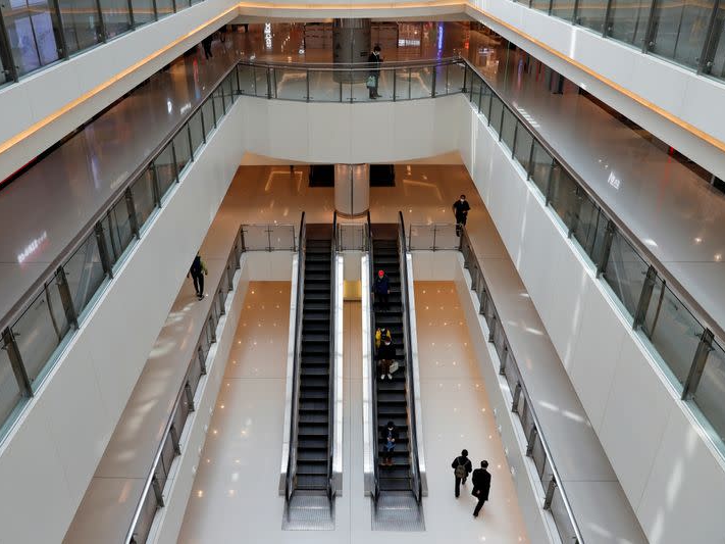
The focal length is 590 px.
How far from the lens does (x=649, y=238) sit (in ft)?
24.4

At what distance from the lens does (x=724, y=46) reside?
5.00 metres

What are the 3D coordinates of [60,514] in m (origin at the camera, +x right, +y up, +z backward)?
(-2.80, -2.25, -5.48)

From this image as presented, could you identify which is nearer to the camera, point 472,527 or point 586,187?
point 586,187

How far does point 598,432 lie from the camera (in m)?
7.13

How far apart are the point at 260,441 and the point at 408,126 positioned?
819 centimetres

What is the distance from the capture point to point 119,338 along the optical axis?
7072 millimetres

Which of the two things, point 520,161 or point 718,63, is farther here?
point 520,161

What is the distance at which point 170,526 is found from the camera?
28.5 feet

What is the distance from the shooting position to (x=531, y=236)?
377 inches

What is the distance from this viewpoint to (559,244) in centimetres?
828

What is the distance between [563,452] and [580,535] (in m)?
1.93

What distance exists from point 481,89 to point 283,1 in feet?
20.0

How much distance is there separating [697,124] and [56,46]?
629 cm

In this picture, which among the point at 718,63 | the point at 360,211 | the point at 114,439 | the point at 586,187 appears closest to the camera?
the point at 718,63

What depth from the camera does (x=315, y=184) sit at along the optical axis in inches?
769

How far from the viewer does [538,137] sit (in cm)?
911

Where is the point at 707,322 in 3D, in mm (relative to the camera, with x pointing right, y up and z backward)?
(2785, -404, -4837)

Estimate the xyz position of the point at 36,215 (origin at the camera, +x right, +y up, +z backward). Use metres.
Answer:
(-4.38, 0.75, -7.92)

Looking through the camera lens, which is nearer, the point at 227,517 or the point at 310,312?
the point at 227,517

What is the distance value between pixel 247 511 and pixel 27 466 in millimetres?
6523

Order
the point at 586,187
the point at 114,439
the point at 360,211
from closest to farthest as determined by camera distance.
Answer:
the point at 586,187, the point at 114,439, the point at 360,211

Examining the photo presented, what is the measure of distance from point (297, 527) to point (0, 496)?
6.90 m
